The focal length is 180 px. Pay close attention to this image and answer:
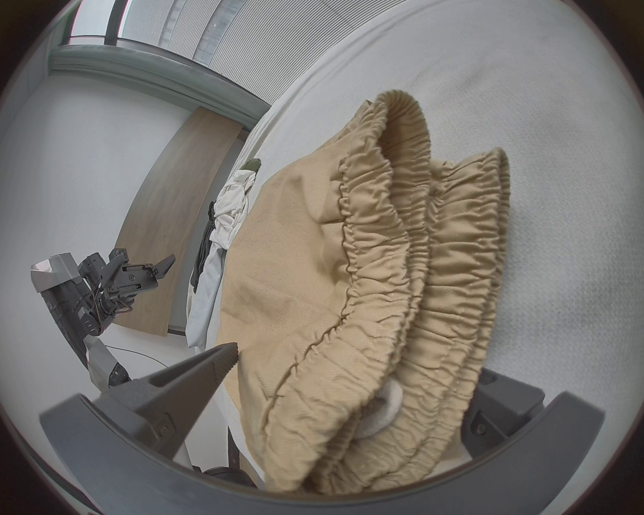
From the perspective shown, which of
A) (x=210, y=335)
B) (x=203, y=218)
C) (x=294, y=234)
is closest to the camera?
(x=294, y=234)

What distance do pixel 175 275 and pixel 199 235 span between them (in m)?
0.261

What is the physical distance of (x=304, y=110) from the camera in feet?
1.028

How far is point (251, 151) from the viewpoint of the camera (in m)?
0.563

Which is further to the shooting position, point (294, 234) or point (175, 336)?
point (175, 336)

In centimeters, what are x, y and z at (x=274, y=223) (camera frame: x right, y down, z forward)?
(-4.5, -3.2, 16.3)

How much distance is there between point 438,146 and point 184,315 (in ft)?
3.695

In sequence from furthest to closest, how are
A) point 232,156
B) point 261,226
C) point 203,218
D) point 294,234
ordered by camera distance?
point 232,156
point 203,218
point 261,226
point 294,234

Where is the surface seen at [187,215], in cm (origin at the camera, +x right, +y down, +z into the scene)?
(-75.7, -23.7, 82.9)

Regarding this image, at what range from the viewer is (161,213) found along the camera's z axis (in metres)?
0.734

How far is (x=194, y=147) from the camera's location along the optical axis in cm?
86.2

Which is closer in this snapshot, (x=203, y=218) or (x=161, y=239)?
(x=161, y=239)

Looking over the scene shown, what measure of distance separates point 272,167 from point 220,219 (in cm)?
18.8

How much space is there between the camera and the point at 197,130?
87.2 cm

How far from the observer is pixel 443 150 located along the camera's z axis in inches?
3.32

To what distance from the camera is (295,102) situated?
408mm

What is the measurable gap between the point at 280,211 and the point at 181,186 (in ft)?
3.544

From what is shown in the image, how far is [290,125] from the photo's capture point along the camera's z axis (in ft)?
1.140

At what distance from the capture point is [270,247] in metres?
0.150

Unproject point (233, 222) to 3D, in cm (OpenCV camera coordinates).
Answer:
(-20.2, -7.9, 37.4)

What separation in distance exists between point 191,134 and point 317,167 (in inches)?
52.89

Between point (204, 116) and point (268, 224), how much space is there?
4.765 ft

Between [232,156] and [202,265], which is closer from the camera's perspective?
[202,265]
